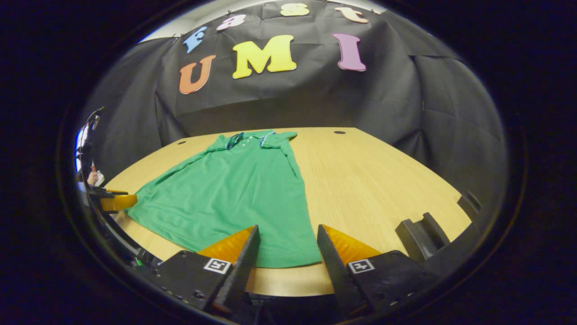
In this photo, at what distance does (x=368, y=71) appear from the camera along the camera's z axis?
0.509 meters

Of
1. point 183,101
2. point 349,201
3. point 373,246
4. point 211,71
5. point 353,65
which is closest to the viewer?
point 373,246

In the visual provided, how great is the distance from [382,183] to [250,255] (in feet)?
0.868

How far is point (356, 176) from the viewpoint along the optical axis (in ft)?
0.901

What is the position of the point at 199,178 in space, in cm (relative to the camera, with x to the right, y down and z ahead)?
(-22.2, 3.2, 30.1)

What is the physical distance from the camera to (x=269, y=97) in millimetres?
651

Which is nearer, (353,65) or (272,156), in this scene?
(272,156)

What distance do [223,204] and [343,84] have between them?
75.8 cm

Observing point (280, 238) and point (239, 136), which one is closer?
point (280, 238)

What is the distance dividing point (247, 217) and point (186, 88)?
1023 mm

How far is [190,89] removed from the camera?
63.6cm

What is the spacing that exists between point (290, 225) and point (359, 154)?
30.9cm

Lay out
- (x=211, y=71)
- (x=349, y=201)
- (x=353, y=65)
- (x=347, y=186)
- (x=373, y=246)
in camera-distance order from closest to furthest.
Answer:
(x=373, y=246) → (x=349, y=201) → (x=347, y=186) → (x=353, y=65) → (x=211, y=71)

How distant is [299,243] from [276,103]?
2.318 feet

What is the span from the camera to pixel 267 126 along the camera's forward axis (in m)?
0.752

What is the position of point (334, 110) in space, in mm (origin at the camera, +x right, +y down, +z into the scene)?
(233, -333, 677)

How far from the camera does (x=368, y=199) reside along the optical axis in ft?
0.684

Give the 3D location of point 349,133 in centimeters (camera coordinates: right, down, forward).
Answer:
(27.3, -17.1, 60.1)

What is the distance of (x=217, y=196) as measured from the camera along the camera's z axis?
23.7 centimetres

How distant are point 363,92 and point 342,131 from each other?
0.289 metres

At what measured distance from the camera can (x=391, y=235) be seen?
13.5cm

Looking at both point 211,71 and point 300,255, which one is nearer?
point 300,255

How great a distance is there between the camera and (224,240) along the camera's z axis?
10.3 cm
